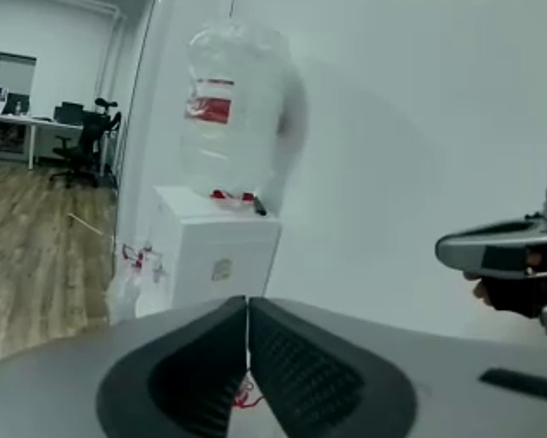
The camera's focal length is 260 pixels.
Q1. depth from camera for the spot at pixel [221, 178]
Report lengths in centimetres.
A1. about 60.1 cm

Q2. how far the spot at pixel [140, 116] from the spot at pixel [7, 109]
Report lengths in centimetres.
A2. about 395.5 cm

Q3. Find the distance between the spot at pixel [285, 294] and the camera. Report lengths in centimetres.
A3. about 72.4 cm

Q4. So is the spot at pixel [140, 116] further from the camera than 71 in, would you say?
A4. no

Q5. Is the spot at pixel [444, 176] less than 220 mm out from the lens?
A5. no

